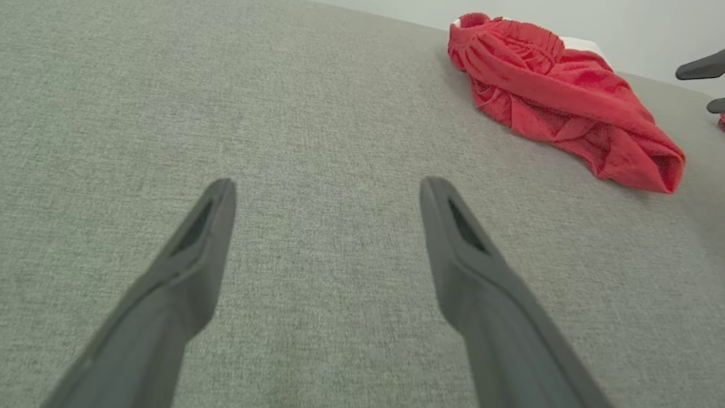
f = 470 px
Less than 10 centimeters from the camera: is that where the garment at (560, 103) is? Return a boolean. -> false
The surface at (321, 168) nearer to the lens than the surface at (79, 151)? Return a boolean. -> false
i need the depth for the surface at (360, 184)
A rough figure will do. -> 23 centimeters
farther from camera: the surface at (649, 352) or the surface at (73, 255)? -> the surface at (649, 352)
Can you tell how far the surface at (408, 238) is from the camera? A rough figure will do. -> 22 centimeters
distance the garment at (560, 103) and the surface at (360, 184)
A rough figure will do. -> 15 centimeters
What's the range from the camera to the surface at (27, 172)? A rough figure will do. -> 18 centimeters
